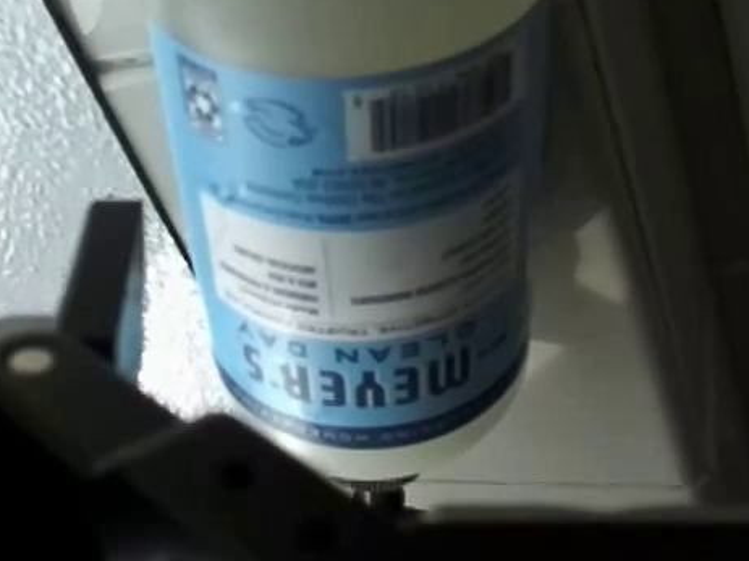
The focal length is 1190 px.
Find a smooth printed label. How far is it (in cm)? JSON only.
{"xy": [361, 177], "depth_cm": 18.1}
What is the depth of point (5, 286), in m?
0.335
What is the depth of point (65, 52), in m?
0.271
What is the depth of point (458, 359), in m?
0.210
